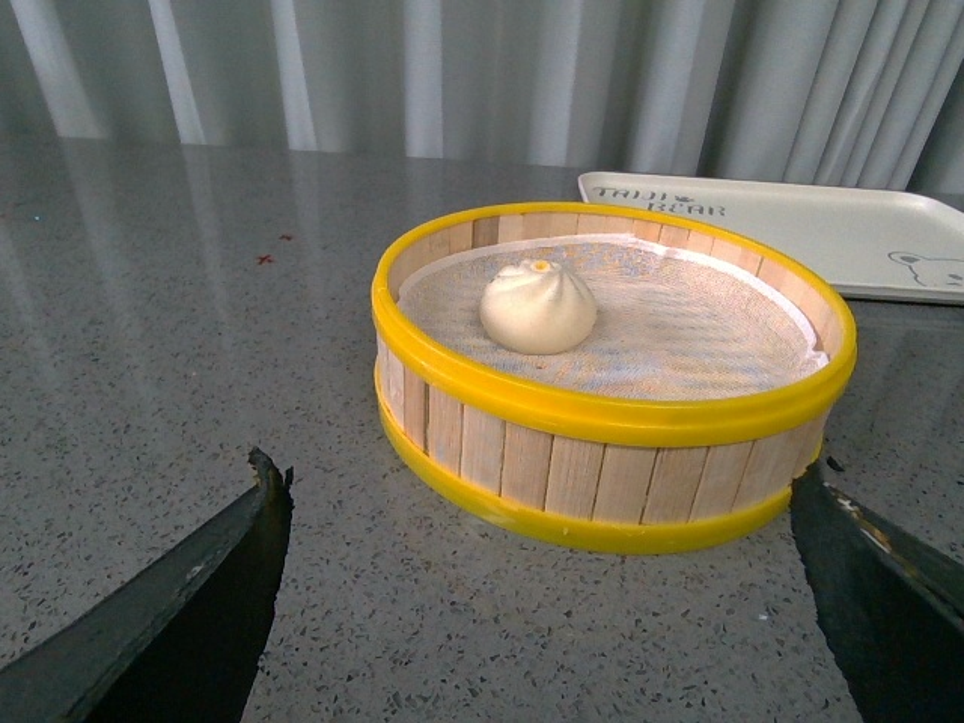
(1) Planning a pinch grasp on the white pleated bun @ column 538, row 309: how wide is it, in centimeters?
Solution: 5.7
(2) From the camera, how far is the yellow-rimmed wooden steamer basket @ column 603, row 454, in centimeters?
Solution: 20.3
